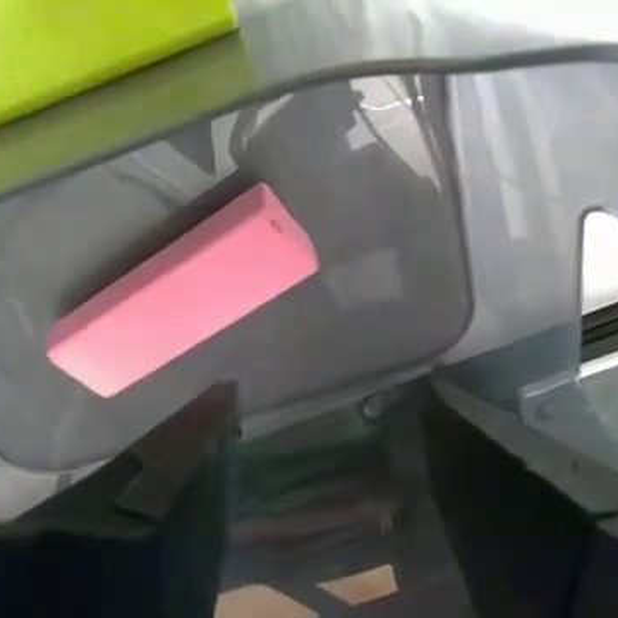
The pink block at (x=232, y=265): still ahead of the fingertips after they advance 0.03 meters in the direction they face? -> Yes
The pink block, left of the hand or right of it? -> Going by the photo, left.
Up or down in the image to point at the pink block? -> Go up.
